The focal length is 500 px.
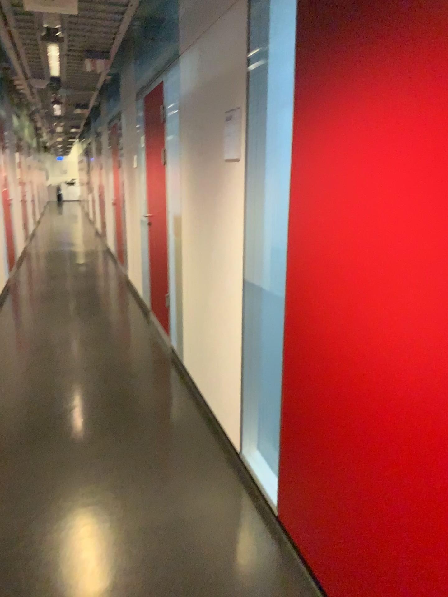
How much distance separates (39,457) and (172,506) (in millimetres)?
822

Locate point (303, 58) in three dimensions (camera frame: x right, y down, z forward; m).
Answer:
(0.25, -0.73, 1.54)

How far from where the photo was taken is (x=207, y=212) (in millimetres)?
2633

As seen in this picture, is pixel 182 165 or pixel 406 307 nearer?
pixel 406 307

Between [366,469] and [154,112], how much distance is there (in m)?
3.25

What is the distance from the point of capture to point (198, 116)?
271 cm

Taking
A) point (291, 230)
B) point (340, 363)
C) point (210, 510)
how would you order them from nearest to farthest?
point (340, 363) < point (291, 230) < point (210, 510)

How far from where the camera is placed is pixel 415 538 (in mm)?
1160

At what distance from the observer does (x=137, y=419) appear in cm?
298

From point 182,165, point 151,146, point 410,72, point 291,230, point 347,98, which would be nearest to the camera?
point 410,72

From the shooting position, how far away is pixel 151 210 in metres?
4.15

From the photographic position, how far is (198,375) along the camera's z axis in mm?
3021

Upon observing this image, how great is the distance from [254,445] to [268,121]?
4.94 feet

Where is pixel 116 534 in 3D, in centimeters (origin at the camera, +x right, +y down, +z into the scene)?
(-43, 98, 201)

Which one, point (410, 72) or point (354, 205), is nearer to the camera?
point (410, 72)

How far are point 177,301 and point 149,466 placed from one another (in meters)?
1.31

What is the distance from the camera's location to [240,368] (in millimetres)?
2414

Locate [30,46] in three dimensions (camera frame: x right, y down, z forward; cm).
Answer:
(-134, -171, 345)

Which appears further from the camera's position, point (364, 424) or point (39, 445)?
point (39, 445)

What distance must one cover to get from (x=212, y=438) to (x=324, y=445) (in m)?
1.31

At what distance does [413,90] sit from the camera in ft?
3.56

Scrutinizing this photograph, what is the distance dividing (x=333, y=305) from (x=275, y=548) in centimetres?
109

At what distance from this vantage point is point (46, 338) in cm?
443
